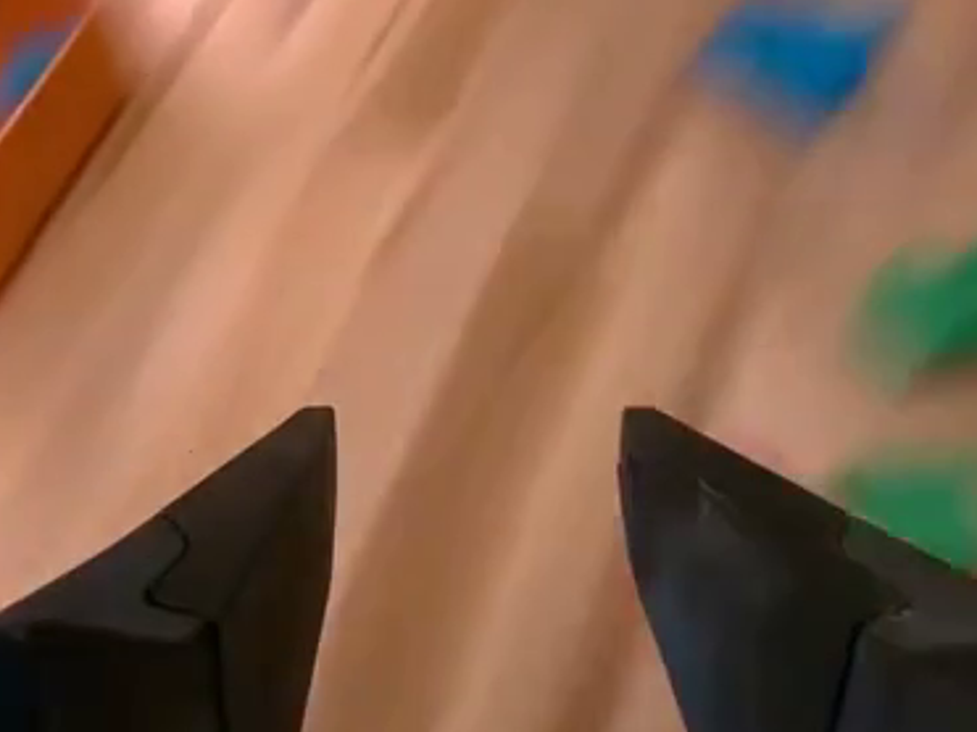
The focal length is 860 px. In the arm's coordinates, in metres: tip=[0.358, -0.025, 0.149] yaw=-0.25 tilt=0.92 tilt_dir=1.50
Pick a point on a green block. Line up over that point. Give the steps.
Green block: at (920, 493)
Where the gripper would land: (576, 657)
Offset right in the picture ≈ 0.097 m
Offset up in the picture ≈ 0.036 m
Picture right, in the arm's axes = (cos(yaw), sin(yaw)) = (cos(-0.25), sin(-0.25)) = (0.969, -0.247)
Picture up, in the arm's axes = (-sin(yaw), cos(yaw)) = (0.247, 0.969)
Move = offset right · picture right + offset up · picture up = 0.097 · (0.969, -0.247) + 0.036 · (0.247, 0.969) = (0.103, 0.011) m
New position = tip + move = (0.358, -0.025) + (0.103, 0.011) = (0.461, -0.014) m
Distance to move = √(0.103² + 0.011²) = 0.104 m
Already lined up (within 0.02 m)? 0.104 ≥ 0.02, so no
